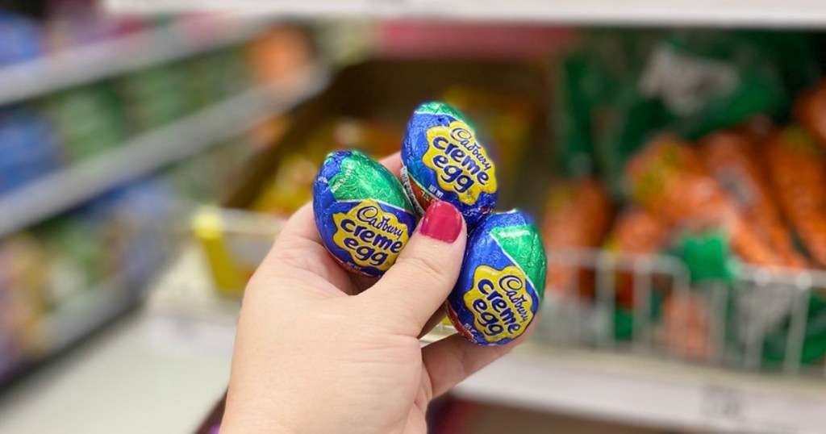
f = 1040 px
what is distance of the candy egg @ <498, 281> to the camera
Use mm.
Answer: 407
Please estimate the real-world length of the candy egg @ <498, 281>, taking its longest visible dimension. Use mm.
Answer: 55
